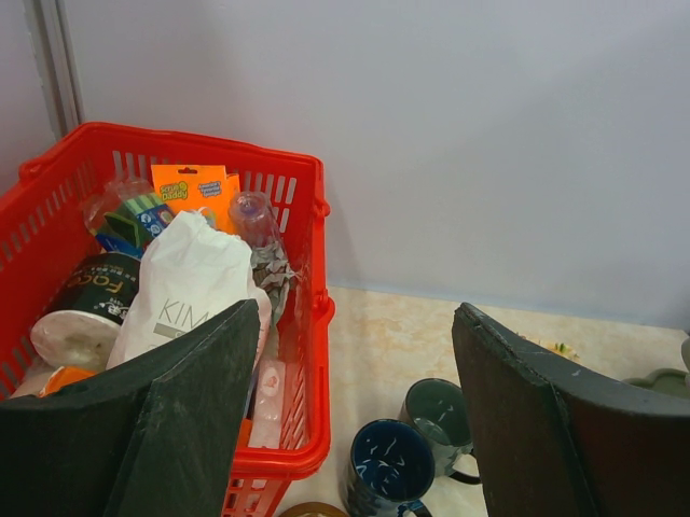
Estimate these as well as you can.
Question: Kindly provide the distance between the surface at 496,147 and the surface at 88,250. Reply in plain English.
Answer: Approximately 23.0in.

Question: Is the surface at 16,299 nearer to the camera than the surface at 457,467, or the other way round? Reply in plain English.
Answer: The surface at 16,299, it seems.

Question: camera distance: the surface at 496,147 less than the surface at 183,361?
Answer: No

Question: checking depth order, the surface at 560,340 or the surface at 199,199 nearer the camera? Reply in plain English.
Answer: The nearer one is the surface at 199,199.

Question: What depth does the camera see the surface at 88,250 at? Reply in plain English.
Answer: 21.4in from the camera.

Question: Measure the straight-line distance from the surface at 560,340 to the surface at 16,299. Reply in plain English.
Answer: Straight line: 31.6in.

